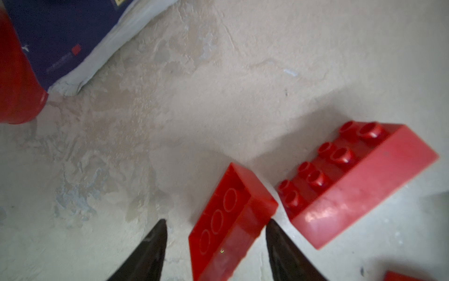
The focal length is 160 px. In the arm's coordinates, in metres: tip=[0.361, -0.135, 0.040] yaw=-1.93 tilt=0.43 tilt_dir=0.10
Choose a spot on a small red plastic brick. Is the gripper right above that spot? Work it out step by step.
Small red plastic brick: pixel (233, 219)
Going straight down, the gripper lands at: (214, 226)
Offset right in the image ≈ 0.012 m
Offset up in the image ≈ 0.009 m
Image right, in the arm's axes = (cos(yaw), sin(yaw)) = (cos(-1.93), sin(-1.93)) = (-0.352, -0.936)
Image up, in the arm's axes = (-sin(yaw), cos(yaw)) = (0.936, -0.352)
Move = offset right × image right + offset up × image up = 0.012 × (-0.352, -0.936) + 0.009 × (0.936, -0.352) = (0.004, -0.014) m
Goal = tip + move = (0.361, -0.135) + (0.004, -0.014) = (0.365, -0.149) m
Distance to move = √(0.004² + (-0.014)²) = 0.015 m
Lined up (within 0.02 m)? 0.015 < 0.02, so yes
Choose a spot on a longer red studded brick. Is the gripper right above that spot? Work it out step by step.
Longer red studded brick: pixel (359, 179)
Going straight down, the gripper lands at: (214, 226)
Offset right in the image ≈ 0.070 m
Offset up in the image ≈ 0.033 m
Image right, in the arm's axes = (cos(yaw), sin(yaw)) = (cos(-1.93), sin(-1.93)) = (-0.352, -0.936)
Image up, in the arm's axes = (-sin(yaw), cos(yaw)) = (0.936, -0.352)
Move = offset right × image right + offset up × image up = 0.070 × (-0.352, -0.936) + 0.033 × (0.936, -0.352) = (0.006, -0.077) m
Goal = tip + move = (0.361, -0.135) + (0.006, -0.077) = (0.367, -0.212) m
Distance to move = √(0.006² + (-0.077)²) = 0.077 m
Lined up (within 0.02 m)? 0.077 ≥ 0.02, so no
